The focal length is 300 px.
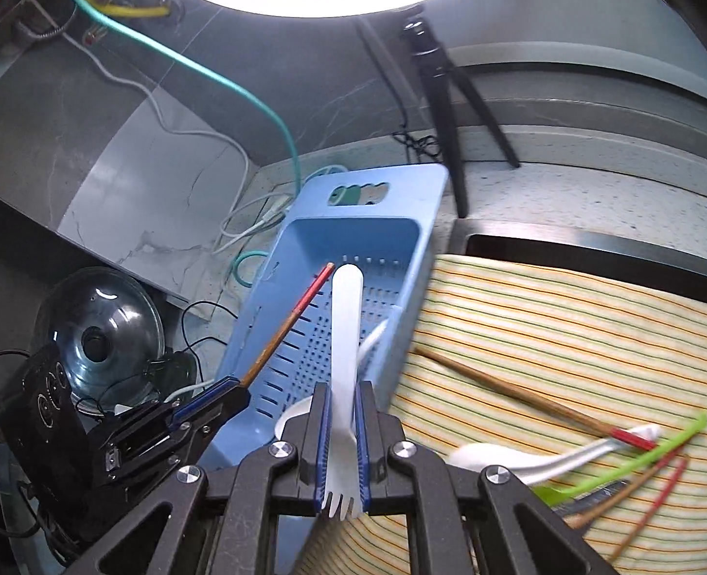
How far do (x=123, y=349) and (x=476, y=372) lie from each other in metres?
0.608

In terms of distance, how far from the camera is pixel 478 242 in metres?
0.285

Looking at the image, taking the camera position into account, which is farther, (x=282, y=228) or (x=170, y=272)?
(x=170, y=272)

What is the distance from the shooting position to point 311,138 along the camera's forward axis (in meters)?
0.422

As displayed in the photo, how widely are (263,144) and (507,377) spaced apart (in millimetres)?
495

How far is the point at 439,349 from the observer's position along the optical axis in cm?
22.4

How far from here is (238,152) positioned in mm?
498

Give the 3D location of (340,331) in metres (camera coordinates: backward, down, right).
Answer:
(-0.124, 0.018, -0.006)

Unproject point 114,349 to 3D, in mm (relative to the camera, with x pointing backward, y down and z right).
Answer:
(-442, 110, -469)

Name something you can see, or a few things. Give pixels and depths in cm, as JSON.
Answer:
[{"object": "fork", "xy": [343, 336], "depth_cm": 12.2}]

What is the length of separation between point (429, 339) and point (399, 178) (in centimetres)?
14.6

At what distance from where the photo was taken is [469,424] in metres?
0.188

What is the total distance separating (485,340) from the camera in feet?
0.686

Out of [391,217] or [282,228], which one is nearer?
[391,217]

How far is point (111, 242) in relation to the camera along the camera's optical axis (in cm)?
33.9

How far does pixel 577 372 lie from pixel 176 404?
0.922 ft

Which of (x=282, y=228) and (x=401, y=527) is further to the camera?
(x=282, y=228)

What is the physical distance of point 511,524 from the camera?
4.2 centimetres
